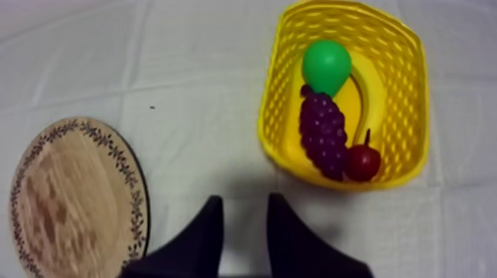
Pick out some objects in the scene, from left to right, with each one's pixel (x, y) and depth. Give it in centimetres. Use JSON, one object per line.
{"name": "round wooden board", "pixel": [79, 205], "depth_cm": 36.4}
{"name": "purple grape bunch", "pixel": [324, 136], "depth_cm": 31.6}
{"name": "green toy pear", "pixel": [326, 64], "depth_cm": 32.9}
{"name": "red toy cherry", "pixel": [363, 161], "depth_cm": 30.2}
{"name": "yellow banana", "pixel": [373, 92], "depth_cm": 34.6}
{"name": "yellow plastic basket", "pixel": [396, 52], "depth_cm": 32.8}

